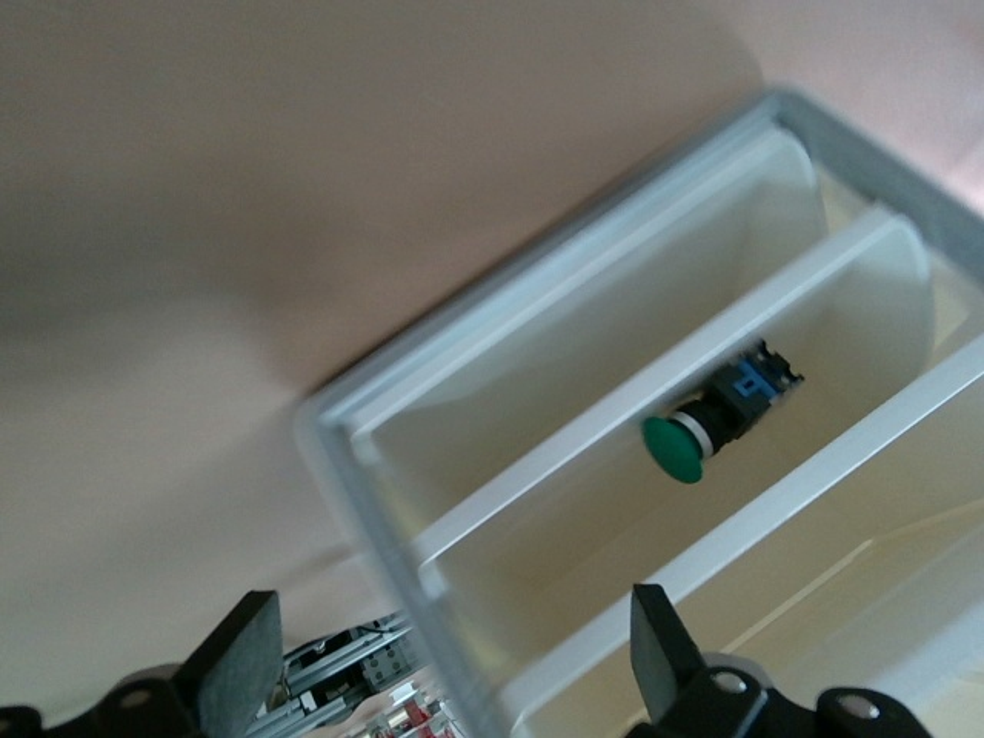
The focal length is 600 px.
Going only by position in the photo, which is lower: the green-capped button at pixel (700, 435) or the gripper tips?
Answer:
the gripper tips
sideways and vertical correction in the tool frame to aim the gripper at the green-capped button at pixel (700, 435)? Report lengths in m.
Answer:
right: 0.109, up: 0.022
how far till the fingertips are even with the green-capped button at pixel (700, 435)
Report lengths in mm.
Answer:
128
